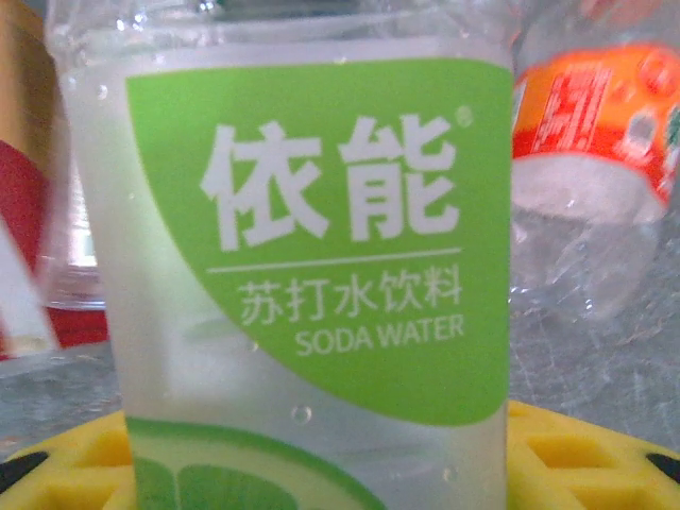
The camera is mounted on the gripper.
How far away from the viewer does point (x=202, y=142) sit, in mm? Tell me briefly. Point (x=202, y=142) appears at a camera distance of 49 millimeters.
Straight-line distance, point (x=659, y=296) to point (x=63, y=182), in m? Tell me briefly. A straight line from point (x=659, y=296) to point (x=63, y=182) would be 0.231 meters long.
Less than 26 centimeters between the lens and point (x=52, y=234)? yes
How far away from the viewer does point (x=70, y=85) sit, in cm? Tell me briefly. Measured from the camera, point (x=70, y=85) is 5.0 centimeters away.
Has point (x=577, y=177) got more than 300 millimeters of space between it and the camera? no
